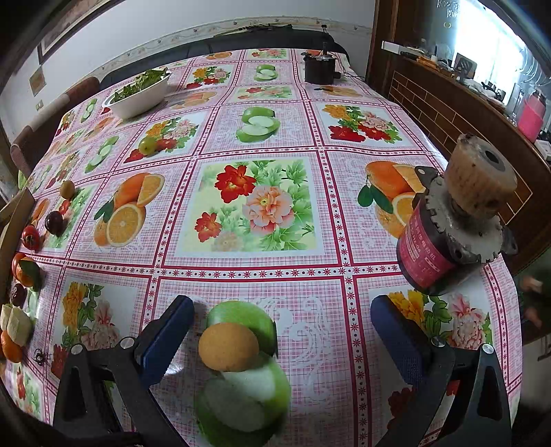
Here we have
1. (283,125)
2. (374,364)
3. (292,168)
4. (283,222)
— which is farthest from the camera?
(283,125)

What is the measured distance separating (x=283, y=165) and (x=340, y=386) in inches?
6.49

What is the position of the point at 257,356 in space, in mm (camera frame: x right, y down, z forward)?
(-11, 56, 88)

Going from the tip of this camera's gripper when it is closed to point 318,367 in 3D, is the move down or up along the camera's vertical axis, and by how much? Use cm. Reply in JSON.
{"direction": "down", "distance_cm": 3.0}

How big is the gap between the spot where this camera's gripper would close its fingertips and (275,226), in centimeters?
4.5

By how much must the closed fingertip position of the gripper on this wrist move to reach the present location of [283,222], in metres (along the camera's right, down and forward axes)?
(0.001, -0.046, 0.014)

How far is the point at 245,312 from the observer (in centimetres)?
11.0

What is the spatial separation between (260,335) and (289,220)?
0.077m

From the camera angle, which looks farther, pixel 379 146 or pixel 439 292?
pixel 379 146

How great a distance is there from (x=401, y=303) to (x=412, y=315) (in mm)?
11

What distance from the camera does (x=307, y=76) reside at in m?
0.318

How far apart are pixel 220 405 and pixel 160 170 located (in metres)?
0.203

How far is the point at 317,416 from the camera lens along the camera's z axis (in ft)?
0.247

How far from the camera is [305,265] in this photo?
12.6cm

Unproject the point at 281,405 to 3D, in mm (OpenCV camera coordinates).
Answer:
(0, 82, 79)

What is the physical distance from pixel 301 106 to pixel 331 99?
5.2 cm

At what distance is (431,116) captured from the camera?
597 mm

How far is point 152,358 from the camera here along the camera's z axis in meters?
0.058

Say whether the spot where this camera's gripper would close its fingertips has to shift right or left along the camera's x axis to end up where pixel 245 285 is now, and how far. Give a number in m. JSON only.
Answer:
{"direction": "left", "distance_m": 0.022}

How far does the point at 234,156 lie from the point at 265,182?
0.156 ft

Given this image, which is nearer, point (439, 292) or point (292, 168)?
point (439, 292)

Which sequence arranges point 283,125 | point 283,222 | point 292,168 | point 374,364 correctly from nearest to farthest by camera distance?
point 374,364, point 283,222, point 292,168, point 283,125

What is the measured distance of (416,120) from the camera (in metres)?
0.716

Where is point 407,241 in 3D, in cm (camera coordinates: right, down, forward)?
(7.5, 0.3, 11.0)

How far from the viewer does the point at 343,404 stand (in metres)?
0.078

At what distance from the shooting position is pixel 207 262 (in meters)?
0.127

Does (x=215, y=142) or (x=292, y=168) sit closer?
(x=292, y=168)
